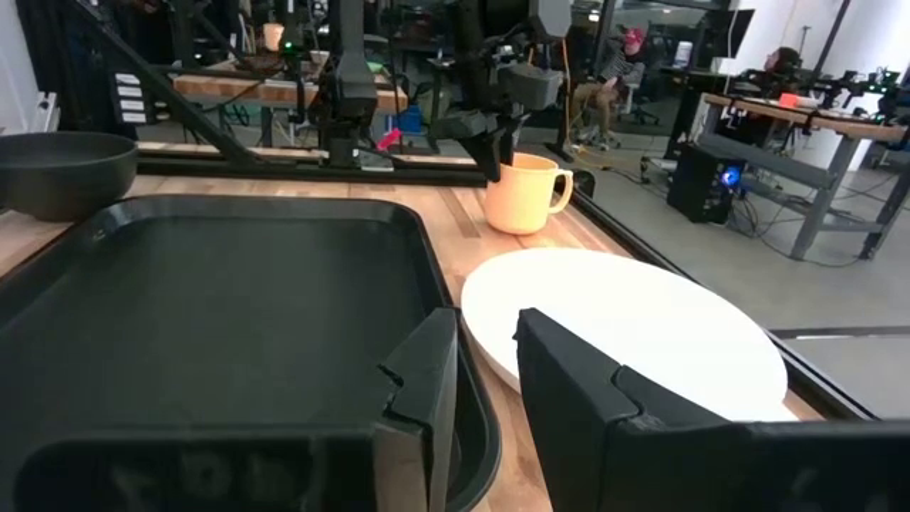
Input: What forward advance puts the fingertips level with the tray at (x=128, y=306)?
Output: about 23.5 centimetres
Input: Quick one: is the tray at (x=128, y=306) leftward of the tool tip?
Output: yep
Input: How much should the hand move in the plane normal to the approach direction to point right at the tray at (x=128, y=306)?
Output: left 27.1 centimetres / down 11.1 centimetres
